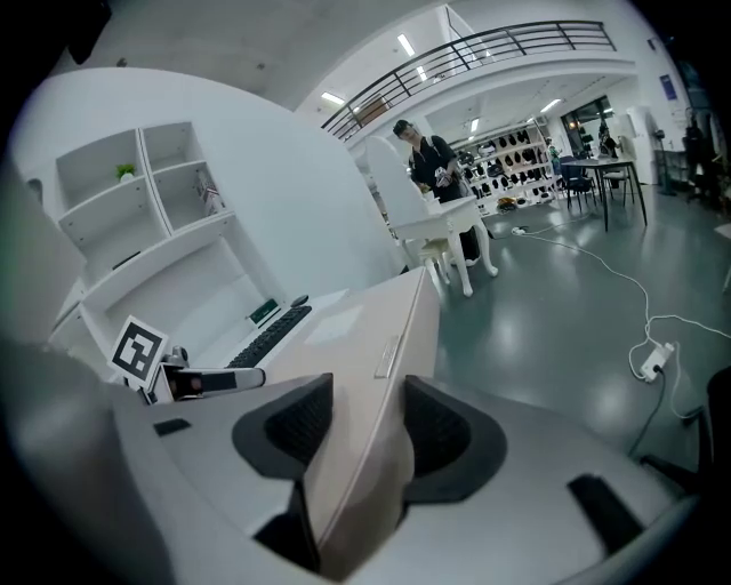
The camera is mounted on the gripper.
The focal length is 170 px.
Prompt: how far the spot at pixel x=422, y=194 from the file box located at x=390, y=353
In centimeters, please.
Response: 140 cm

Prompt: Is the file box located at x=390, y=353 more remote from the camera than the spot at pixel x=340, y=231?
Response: nope

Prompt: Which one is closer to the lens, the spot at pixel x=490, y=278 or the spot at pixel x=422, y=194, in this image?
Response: the spot at pixel x=422, y=194

